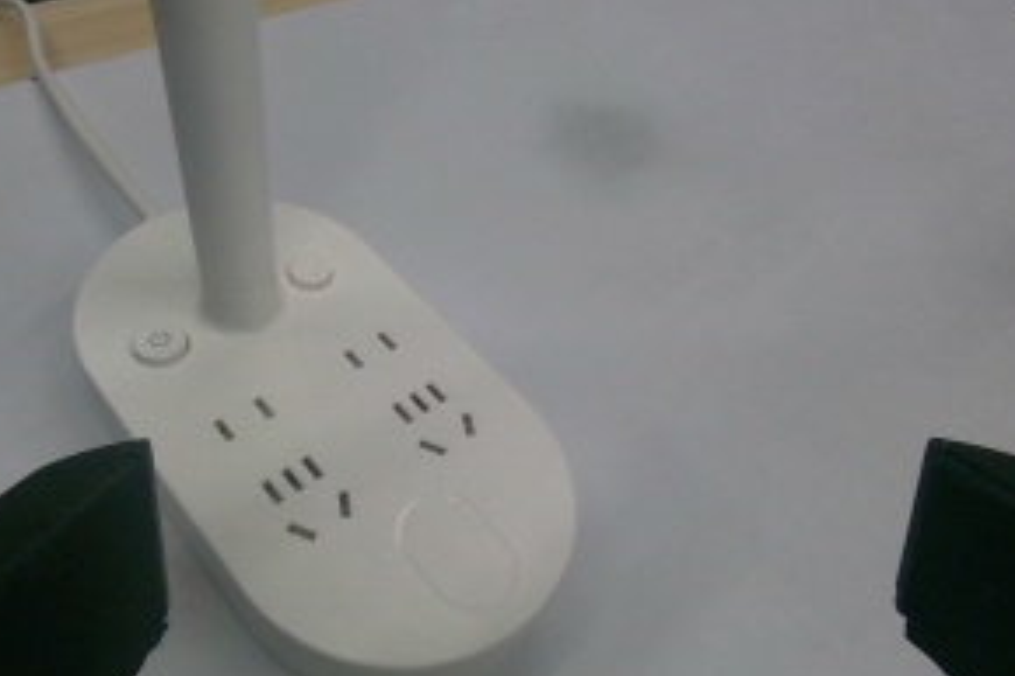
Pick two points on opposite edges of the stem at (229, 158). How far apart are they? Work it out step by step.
Physical span ≈ 2.1 cm
Edge pixels: (179, 163), (266, 156)
Span in pixels = sqrt((266 - 179)^2 + (163 - 156)^2) = 87 px
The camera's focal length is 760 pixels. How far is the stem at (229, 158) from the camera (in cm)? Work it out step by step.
Depth = focal length * physical span / span in pixels = 760 * 2.1 / 87 = 18.3 cm
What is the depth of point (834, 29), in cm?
45.4
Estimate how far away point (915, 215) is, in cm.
36.5
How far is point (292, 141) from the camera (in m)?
0.33
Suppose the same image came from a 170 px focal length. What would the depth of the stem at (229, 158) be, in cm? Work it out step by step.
Depth = focal length * physical span / span in pixels = 170 * 2.1 / 87 = 4.1 cm
